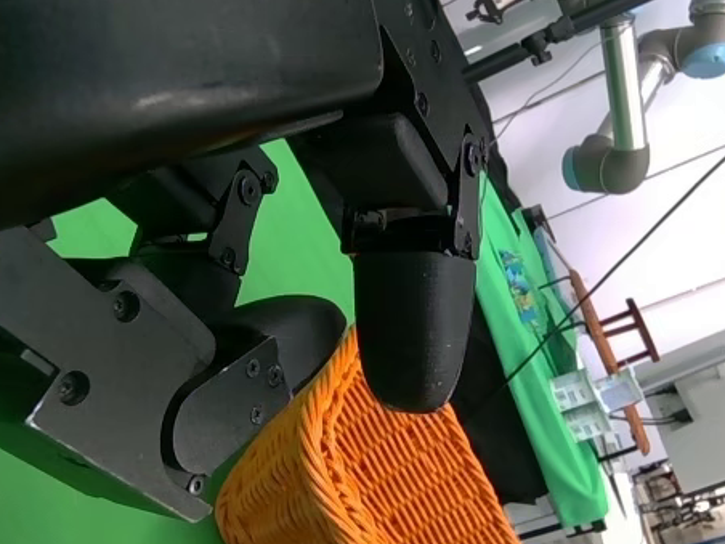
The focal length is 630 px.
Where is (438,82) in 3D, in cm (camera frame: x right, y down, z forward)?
(1.4, -3.5, 11.6)

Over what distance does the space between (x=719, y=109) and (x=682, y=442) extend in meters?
0.980

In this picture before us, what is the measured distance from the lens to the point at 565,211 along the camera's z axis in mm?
1880

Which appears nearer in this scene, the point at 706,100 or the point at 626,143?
the point at 626,143

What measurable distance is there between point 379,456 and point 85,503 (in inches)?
8.34

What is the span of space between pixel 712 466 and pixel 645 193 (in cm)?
93.0

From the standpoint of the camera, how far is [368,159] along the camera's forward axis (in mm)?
113

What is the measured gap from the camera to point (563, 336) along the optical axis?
1111mm

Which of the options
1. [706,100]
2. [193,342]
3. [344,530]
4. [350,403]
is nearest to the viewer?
[193,342]

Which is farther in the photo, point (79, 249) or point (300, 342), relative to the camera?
point (79, 249)

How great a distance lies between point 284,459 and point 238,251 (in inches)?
6.32

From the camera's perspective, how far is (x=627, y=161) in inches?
51.90

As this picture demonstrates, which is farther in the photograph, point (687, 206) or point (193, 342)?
point (687, 206)

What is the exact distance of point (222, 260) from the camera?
14.1 centimetres

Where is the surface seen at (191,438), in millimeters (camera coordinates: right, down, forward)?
(-27, 26, 100)

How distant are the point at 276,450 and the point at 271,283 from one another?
0.183 m

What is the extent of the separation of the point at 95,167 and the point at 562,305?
1300 millimetres

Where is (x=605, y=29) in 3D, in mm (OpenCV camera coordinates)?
(488, -487, 1221)

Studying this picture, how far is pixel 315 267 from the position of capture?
1.758 feet

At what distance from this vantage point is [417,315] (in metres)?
0.122

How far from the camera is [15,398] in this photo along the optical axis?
83mm

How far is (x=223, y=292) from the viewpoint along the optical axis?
140mm

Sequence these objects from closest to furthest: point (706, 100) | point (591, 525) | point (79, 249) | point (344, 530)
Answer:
1. point (344, 530)
2. point (79, 249)
3. point (591, 525)
4. point (706, 100)
